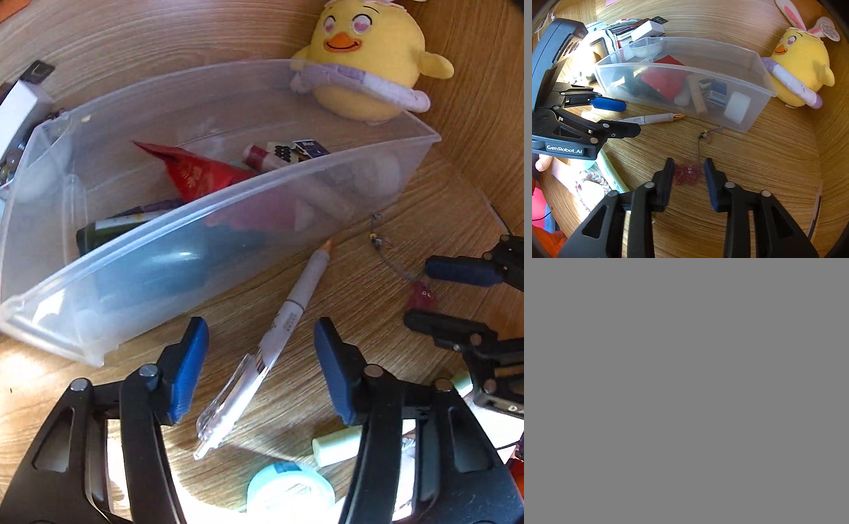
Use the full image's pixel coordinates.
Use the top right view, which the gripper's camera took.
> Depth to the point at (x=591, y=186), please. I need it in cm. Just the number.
10.2
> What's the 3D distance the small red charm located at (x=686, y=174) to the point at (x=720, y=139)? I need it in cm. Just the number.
6.0
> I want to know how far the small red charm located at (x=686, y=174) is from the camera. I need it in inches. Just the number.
4.8
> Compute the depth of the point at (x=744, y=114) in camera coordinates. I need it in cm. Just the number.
12.7
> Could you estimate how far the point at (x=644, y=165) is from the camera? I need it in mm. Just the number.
126
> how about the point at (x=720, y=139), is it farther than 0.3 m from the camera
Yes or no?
no
